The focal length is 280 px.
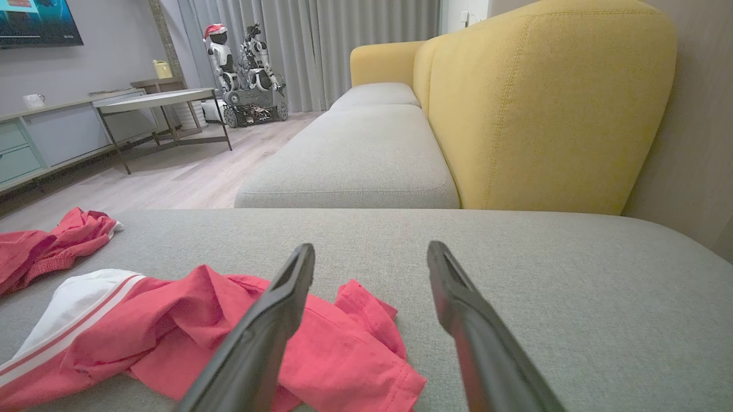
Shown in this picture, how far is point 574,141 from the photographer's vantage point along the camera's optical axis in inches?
19.29

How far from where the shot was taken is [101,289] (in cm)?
25.9

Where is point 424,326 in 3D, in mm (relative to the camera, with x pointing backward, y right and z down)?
(-261, 53, 91)

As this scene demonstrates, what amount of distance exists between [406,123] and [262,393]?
1138 millimetres

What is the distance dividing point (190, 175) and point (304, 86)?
2251 mm

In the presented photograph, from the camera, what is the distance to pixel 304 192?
26.21 inches

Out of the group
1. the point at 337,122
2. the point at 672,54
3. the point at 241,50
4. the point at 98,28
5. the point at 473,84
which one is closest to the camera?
the point at 672,54

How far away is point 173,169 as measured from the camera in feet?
6.456

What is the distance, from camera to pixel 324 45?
3284mm

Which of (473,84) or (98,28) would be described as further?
(98,28)

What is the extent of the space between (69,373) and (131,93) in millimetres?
2955

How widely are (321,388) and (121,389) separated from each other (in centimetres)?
18.8

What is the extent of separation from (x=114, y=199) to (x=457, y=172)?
6.169 ft

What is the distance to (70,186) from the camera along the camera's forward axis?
1840mm

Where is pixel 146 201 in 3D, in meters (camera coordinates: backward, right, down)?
(-1.520, -1.206, -0.149)

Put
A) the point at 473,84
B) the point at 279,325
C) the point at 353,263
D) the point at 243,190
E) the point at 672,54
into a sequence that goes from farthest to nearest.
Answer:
the point at 243,190, the point at 473,84, the point at 672,54, the point at 353,263, the point at 279,325

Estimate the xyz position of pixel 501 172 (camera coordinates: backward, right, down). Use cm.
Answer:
(-54.9, 26.2, -11.0)

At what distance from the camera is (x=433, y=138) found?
979 millimetres

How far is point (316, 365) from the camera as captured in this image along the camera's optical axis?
0.197 metres

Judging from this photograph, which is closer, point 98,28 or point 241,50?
point 98,28

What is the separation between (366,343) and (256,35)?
3.751 m

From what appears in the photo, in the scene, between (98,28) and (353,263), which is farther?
(98,28)

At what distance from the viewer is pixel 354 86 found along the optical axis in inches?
107.54
